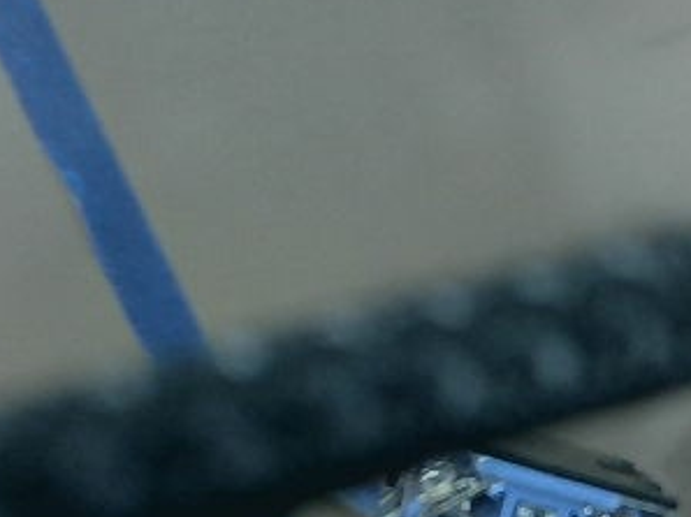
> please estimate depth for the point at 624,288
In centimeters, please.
about 18.1 centimeters
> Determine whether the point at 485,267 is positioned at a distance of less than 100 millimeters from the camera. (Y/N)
N
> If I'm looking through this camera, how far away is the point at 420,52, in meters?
about 0.178 meters
